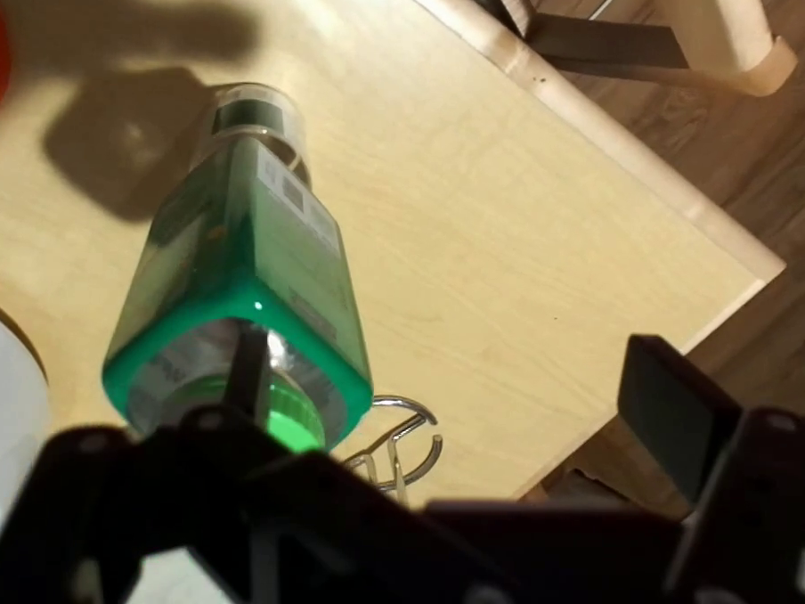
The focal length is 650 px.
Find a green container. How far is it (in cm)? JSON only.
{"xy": [243, 262], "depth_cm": 23.4}
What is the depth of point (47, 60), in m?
0.475
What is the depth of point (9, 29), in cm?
46.3
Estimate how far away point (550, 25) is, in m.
0.673
